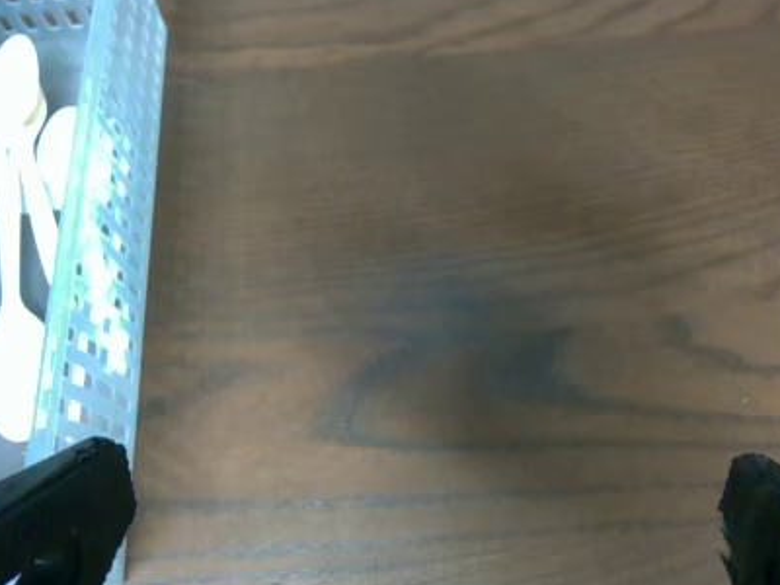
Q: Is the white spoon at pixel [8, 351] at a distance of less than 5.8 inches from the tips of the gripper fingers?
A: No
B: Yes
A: A
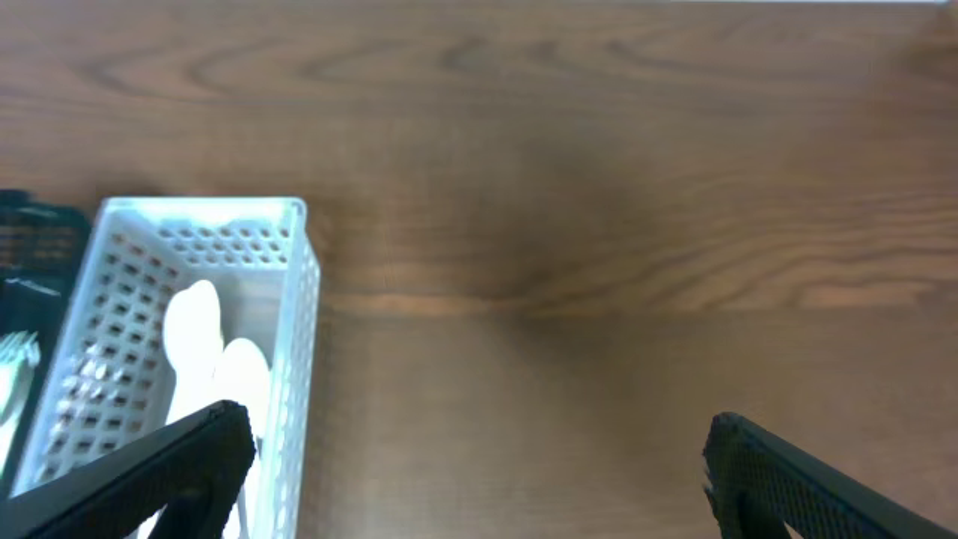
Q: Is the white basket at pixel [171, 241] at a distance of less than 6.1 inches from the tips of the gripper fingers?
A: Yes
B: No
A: B
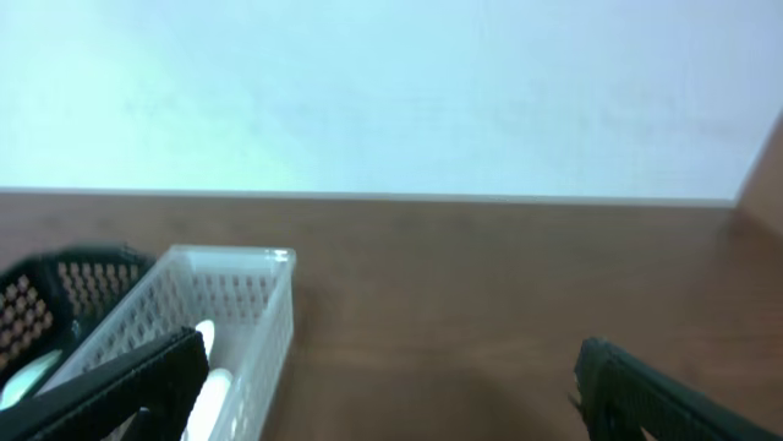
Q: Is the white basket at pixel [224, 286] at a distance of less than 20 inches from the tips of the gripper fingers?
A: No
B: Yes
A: B
